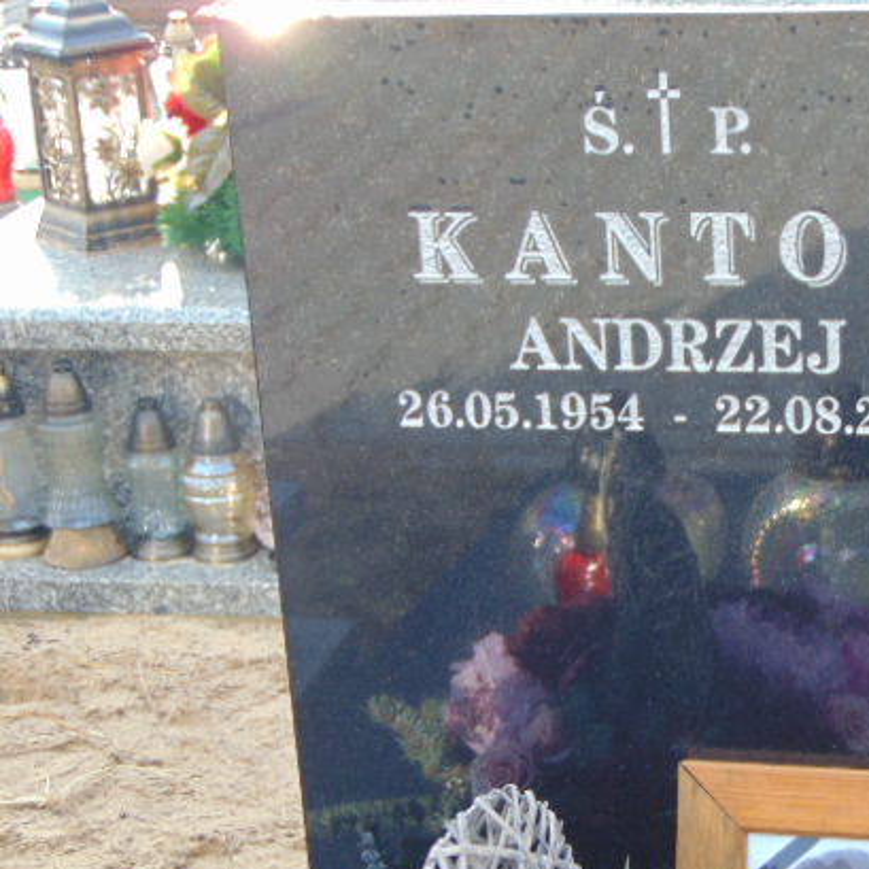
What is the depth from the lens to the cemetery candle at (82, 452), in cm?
383.4
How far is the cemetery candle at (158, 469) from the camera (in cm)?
385.0
